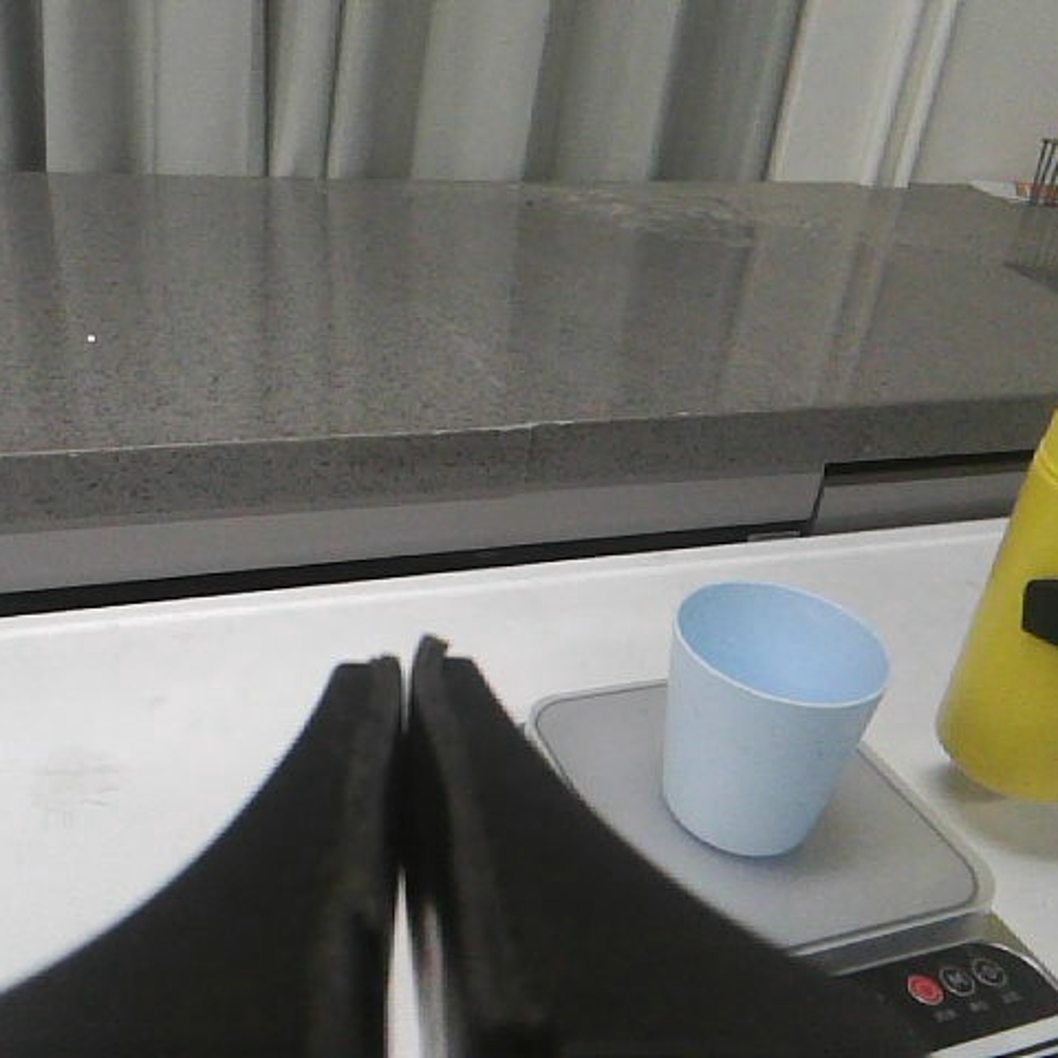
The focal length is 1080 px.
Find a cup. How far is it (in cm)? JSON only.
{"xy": [781, 671], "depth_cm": 41.2}
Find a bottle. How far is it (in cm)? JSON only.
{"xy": [1021, 726], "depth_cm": 43.0}
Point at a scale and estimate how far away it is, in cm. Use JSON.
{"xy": [878, 898], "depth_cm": 39.2}
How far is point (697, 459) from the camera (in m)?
0.641
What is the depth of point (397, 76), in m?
1.126
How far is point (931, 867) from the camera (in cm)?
40.8
